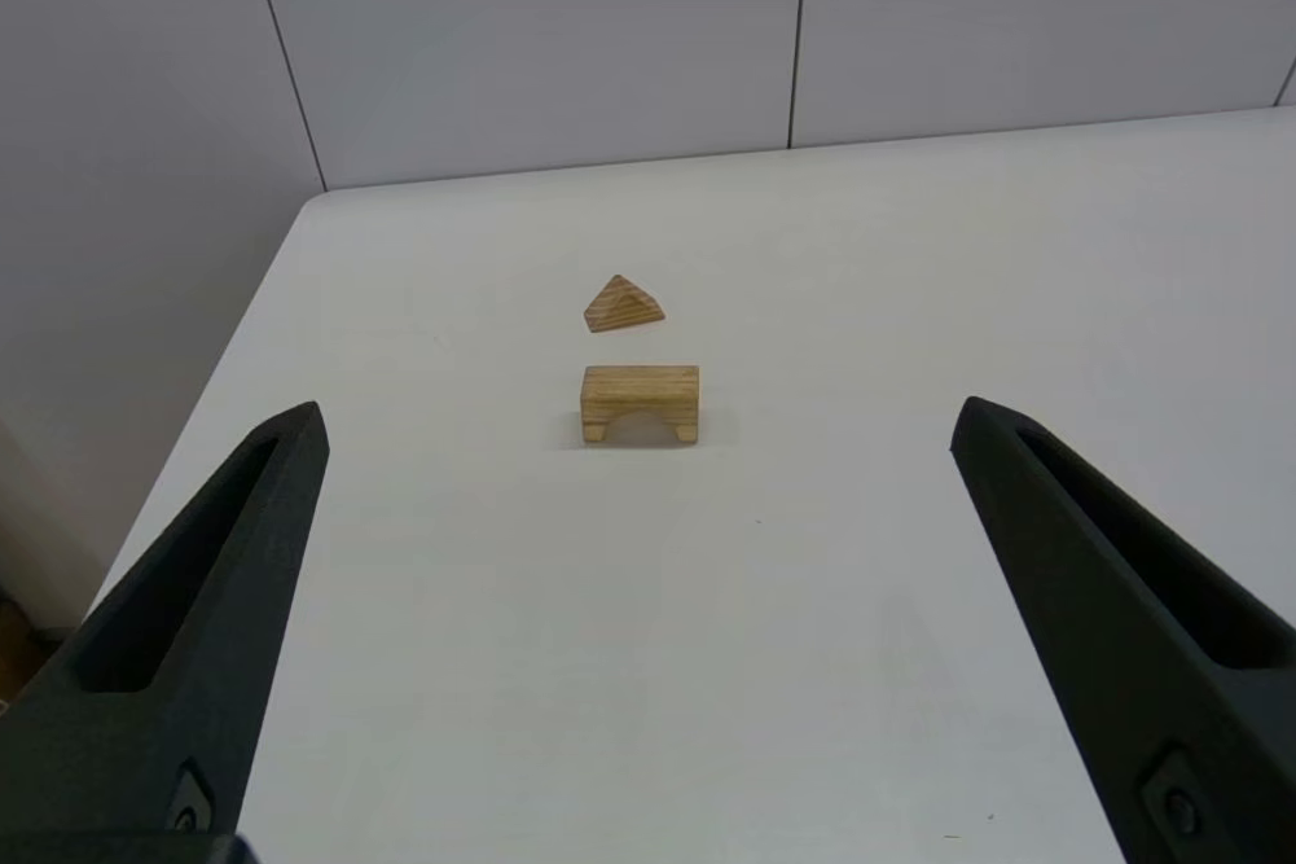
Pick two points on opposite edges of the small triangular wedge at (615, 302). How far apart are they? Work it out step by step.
Actual size: about 4.2 cm
Edges: (585, 309), (649, 295)
Size in the image = sqrt((649 - 585)^2 + (309 - 295)^2) = 66 px
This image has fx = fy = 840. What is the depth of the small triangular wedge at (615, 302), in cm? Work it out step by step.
Depth = focal length * actual size / size in the image = 840 * 4.2 / 66 = 53.5 cm
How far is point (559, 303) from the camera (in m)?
0.551
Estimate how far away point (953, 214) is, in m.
0.601
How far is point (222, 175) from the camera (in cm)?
71.8
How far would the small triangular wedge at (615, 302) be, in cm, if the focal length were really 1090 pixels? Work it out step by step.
Depth = focal length * actual size / size in the image = 1090 * 4.2 / 66 = 69.4 cm
